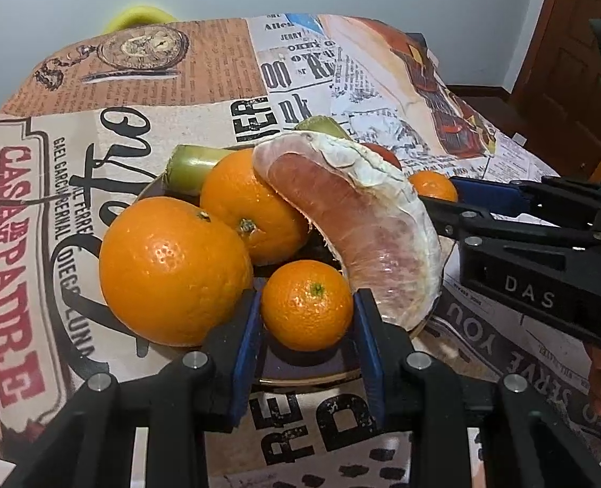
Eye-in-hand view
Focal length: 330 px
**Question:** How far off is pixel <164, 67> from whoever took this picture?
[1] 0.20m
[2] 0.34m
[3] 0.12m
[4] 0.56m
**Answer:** 2

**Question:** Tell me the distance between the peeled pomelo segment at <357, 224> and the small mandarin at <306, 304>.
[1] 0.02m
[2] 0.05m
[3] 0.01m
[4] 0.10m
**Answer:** 2

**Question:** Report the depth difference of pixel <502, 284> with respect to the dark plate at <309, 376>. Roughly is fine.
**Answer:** -0.04m.

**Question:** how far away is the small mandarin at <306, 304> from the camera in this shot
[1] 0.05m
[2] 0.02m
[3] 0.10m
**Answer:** 3

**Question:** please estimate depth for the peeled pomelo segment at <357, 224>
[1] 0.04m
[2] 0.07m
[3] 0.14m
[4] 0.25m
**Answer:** 3

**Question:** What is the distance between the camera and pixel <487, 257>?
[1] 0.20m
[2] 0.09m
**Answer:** 2

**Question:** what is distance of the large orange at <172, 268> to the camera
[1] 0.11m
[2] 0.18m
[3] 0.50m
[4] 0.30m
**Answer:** 1

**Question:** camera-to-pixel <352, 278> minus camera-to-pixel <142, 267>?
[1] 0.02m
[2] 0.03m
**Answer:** 2

